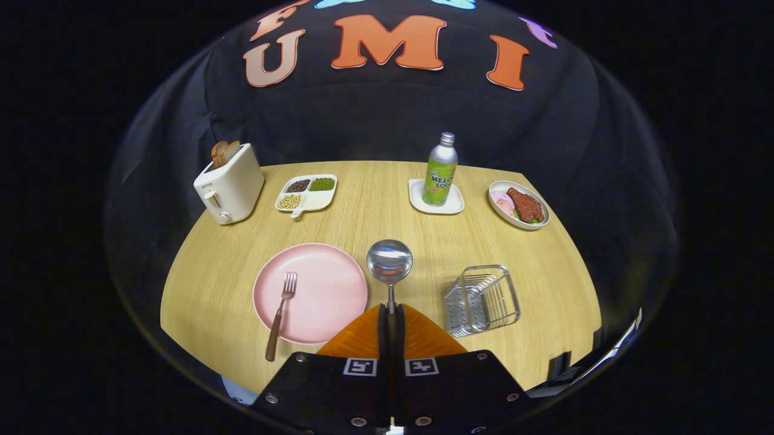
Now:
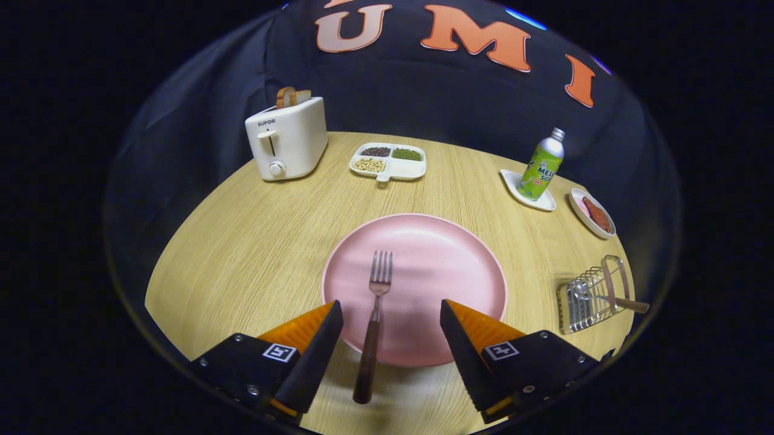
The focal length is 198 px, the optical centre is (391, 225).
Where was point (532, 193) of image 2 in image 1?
[433, 199]
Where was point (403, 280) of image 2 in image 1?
[302, 290]
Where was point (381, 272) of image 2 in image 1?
[288, 286]
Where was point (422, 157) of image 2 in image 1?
[334, 185]
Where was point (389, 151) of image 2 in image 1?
[308, 183]
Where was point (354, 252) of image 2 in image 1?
[272, 274]
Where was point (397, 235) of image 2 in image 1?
[300, 259]
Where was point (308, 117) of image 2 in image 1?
[239, 170]
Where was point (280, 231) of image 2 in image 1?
[234, 263]
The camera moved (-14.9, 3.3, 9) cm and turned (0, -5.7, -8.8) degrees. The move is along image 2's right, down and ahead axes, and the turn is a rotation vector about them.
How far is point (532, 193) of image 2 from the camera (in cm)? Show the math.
Match in image 1: (433, 199)
Lens distortion: too large to triangulate
Depth by eye ≈ 33.6 cm
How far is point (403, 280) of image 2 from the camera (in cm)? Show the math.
Match in image 1: (302, 290)
Lens distortion: too large to triangulate
Depth by eye ≈ 21.3 cm
